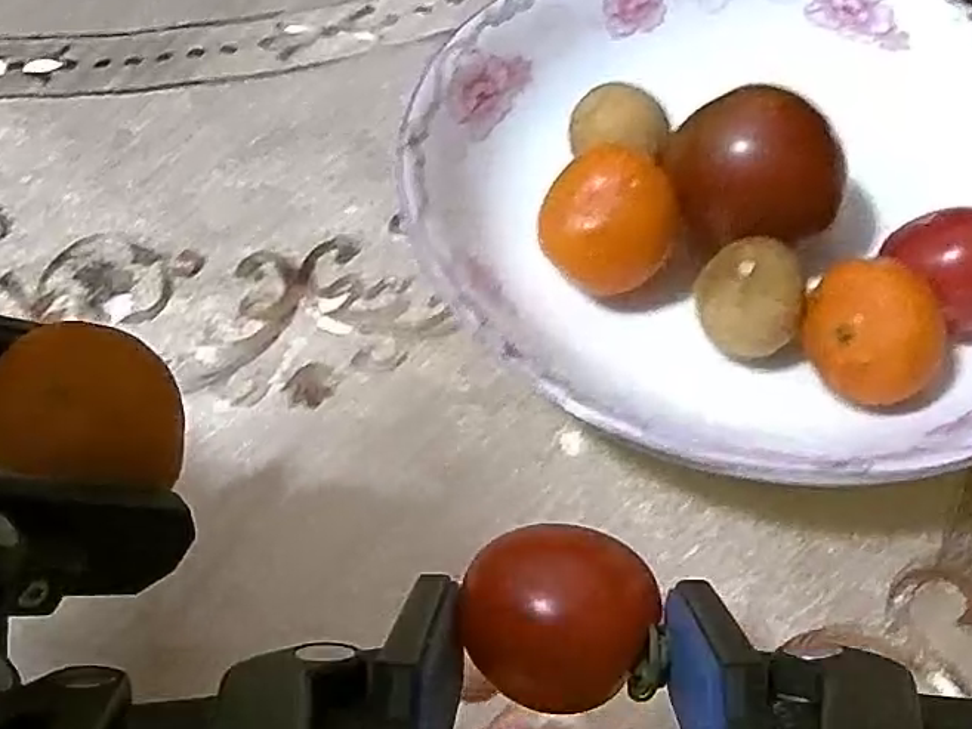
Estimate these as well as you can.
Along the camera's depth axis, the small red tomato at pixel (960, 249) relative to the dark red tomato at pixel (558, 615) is farther.
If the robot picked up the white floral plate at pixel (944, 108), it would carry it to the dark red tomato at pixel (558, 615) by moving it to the left in the frame.
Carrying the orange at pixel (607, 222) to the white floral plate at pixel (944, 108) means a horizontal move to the right in the frame.
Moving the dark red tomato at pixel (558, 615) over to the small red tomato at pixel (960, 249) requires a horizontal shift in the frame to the right.
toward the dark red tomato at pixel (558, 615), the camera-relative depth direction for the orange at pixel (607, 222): closer
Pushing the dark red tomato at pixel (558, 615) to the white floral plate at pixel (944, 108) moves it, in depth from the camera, farther
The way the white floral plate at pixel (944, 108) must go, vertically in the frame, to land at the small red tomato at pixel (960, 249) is down.
